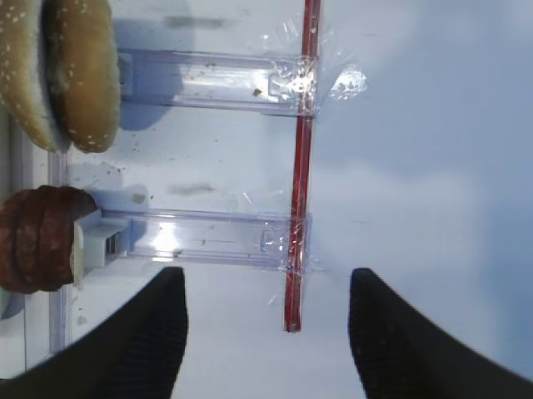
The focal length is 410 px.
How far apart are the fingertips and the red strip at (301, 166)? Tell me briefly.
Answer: About 16.7 centimeters from the red strip at (301, 166).
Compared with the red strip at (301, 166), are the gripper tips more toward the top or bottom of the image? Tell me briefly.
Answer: The gripper tips are nearer the bottom of the image than the red strip at (301, 166).
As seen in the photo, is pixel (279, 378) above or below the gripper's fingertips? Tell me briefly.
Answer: In the photo, pixel (279, 378) is below the gripper's fingertips.
